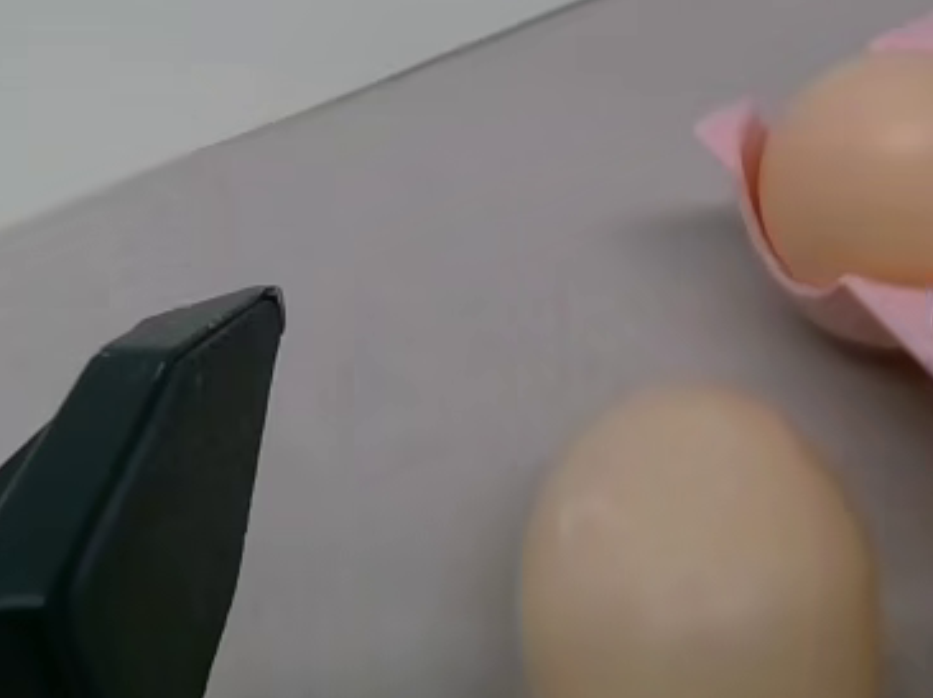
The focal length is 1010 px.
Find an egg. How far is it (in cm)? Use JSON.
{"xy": [702, 599], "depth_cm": 9.4}
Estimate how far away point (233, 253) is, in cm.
17.2
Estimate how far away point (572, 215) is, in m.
0.178
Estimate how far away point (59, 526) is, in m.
0.062
